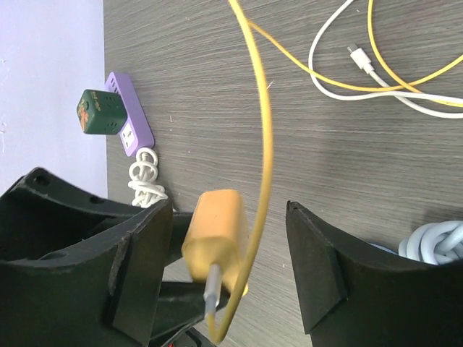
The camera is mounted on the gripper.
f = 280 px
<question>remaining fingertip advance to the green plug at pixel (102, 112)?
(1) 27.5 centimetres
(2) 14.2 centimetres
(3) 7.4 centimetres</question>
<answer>1</answer>
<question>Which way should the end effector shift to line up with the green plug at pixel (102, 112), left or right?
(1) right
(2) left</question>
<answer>2</answer>
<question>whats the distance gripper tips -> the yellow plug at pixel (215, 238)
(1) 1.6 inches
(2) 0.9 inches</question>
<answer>2</answer>
